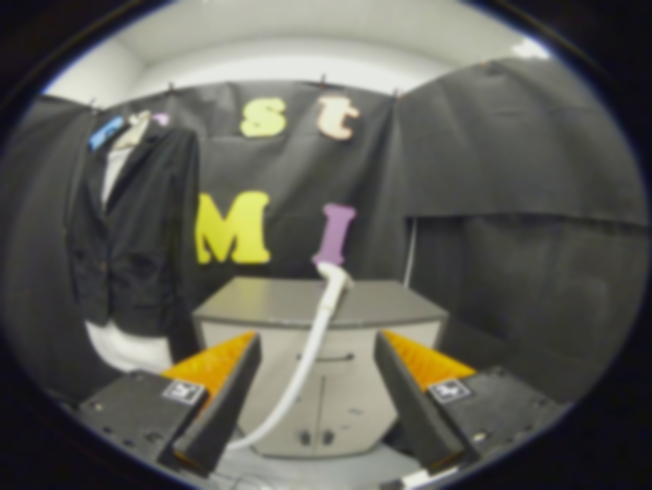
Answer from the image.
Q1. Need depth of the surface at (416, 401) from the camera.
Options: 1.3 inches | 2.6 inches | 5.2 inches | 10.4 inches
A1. 2.6 inches

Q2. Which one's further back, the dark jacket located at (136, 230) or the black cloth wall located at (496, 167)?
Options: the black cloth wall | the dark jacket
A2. the black cloth wall

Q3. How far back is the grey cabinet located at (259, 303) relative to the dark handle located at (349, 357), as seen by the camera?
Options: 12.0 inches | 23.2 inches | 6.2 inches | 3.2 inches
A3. 3.2 inches

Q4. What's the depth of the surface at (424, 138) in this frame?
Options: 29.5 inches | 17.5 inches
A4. 29.5 inches

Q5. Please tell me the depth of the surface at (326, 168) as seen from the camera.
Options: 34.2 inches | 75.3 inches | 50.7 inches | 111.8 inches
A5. 34.2 inches

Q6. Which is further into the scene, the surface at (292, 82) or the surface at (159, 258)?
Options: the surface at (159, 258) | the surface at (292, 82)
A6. the surface at (292, 82)

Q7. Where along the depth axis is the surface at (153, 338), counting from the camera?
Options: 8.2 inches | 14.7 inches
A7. 14.7 inches

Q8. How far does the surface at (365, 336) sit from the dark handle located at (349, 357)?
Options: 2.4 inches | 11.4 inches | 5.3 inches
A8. 2.4 inches

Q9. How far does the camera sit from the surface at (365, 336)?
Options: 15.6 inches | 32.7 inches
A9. 15.6 inches

